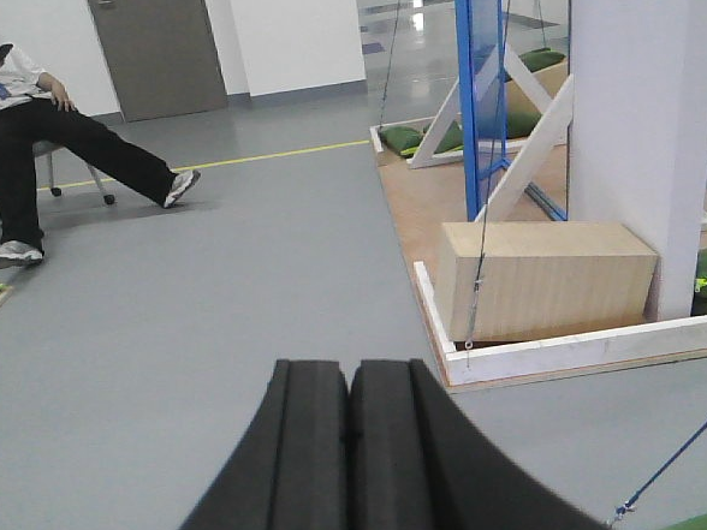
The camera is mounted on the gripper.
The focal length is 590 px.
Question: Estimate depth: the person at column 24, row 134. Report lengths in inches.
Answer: about 108.7 in

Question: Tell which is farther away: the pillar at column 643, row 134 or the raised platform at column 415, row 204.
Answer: the raised platform

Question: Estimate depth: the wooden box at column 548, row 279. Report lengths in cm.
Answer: about 145.5 cm

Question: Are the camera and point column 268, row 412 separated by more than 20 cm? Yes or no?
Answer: no

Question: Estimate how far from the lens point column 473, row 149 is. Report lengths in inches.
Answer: about 78.6 in

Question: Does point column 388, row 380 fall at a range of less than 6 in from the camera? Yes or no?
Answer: yes

